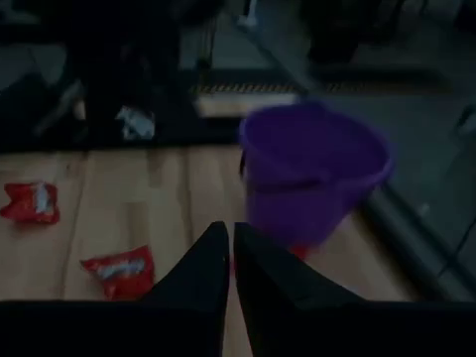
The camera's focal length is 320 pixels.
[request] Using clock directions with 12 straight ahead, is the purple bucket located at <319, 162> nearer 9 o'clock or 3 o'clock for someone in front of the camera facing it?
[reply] 9 o'clock
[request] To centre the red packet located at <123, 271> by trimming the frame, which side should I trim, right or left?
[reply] right
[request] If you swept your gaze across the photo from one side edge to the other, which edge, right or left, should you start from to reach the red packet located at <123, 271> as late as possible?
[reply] right
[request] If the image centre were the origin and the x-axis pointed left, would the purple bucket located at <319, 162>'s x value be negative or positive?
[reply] negative
